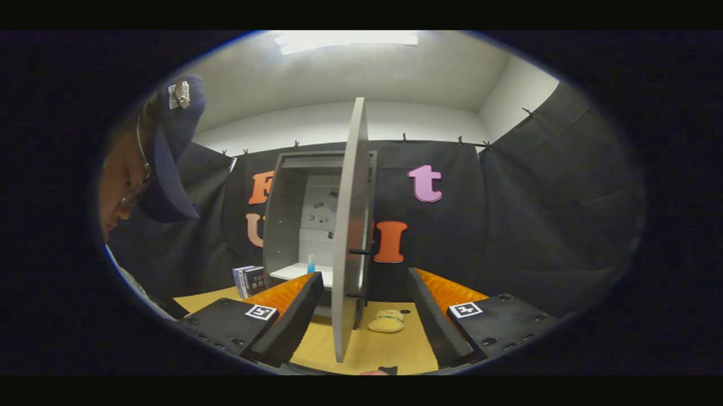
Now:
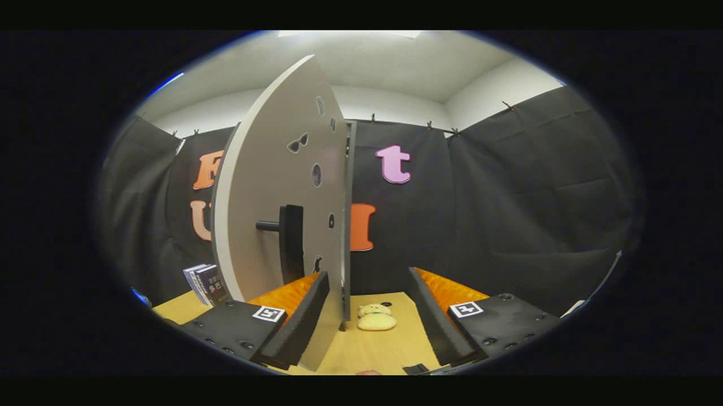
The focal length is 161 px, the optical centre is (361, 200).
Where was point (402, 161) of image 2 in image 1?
[433, 180]
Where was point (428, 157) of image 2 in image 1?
[460, 174]
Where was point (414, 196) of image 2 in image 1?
[446, 214]
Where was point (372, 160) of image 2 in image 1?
[404, 180]
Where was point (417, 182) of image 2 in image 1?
[448, 201]
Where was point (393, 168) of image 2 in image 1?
[425, 187]
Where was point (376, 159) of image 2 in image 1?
[408, 179]
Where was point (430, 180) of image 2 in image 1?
[461, 198]
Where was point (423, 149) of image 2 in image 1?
[454, 166]
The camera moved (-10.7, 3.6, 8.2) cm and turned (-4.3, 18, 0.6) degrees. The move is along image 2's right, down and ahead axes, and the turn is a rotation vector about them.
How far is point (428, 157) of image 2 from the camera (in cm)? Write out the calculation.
Match in image 1: (460, 174)
Lens distortion: too large to triangulate
Depth by eye ≈ 96.0 cm
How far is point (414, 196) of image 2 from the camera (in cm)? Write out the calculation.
Match in image 1: (446, 214)
Lens distortion: too large to triangulate
Depth by eye ≈ 92.5 cm
